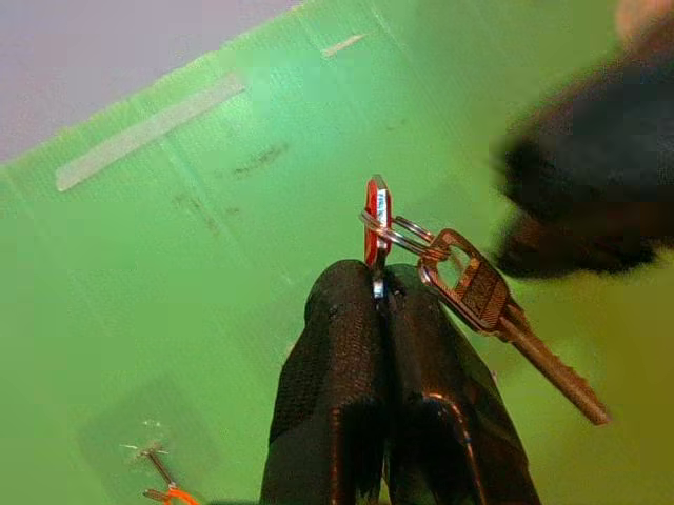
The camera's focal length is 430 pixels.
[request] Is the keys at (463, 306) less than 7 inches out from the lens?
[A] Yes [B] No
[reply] A
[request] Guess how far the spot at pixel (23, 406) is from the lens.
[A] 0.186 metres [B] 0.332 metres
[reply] A
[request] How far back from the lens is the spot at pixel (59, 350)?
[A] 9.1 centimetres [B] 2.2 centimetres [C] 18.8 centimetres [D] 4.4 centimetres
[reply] C
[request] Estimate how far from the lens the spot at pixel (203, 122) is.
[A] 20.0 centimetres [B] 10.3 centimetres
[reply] A
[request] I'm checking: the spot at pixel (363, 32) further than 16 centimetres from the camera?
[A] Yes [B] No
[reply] A
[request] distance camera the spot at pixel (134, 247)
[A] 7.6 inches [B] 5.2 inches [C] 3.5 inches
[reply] A
